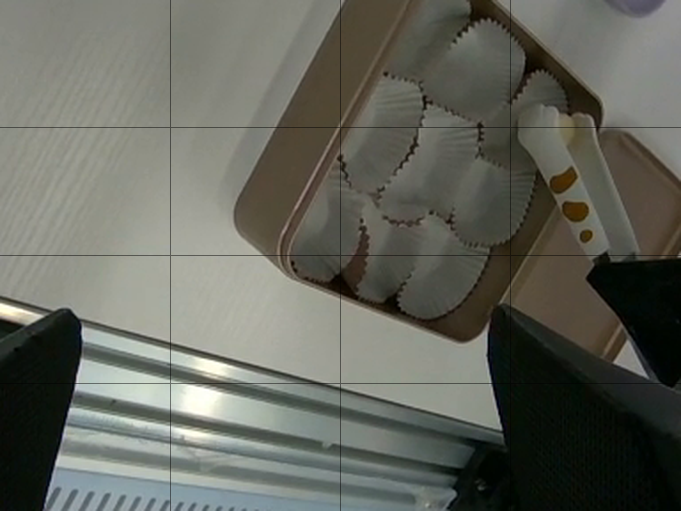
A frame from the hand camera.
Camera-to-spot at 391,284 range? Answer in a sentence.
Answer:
The spot at 391,284 lies at roughly 45.7 cm from the camera.
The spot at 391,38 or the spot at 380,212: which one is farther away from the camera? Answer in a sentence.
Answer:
Of the spot at 391,38 and the spot at 380,212, the more remote from the camera is the spot at 380,212.
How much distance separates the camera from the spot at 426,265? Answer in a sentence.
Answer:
Seen from the camera, the spot at 426,265 lies at a depth of 46.6 cm.
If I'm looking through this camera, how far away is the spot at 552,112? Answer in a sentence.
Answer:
The z-distance from the camera to the spot at 552,112 is 40.9 cm.
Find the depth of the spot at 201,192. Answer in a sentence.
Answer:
The z-distance from the camera to the spot at 201,192 is 38.3 cm.
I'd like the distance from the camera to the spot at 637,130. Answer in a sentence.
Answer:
In camera coordinates, the spot at 637,130 has a depth of 58.5 cm.
